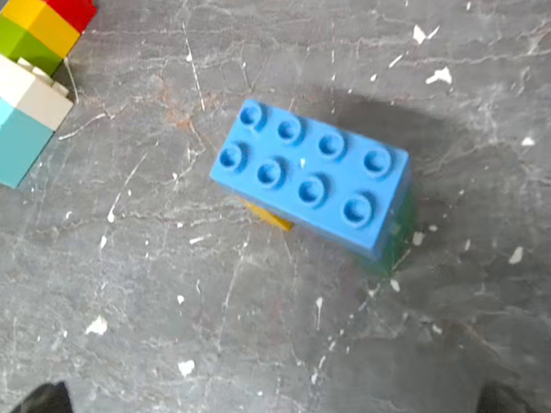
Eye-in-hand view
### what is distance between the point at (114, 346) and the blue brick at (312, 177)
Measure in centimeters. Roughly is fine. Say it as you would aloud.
fourteen centimetres

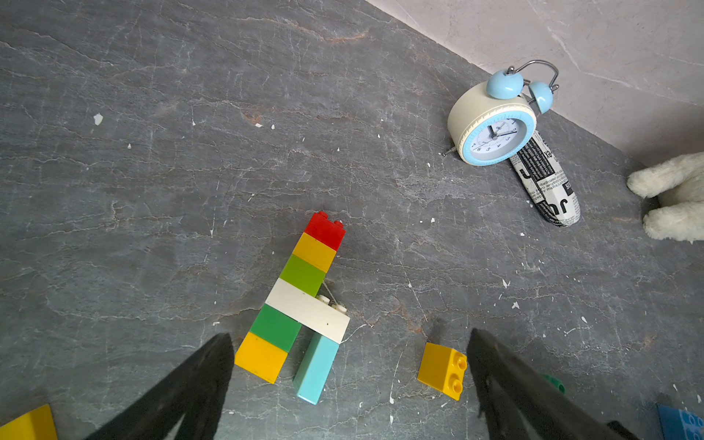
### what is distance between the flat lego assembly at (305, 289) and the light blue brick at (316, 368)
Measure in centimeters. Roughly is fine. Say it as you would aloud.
five centimetres

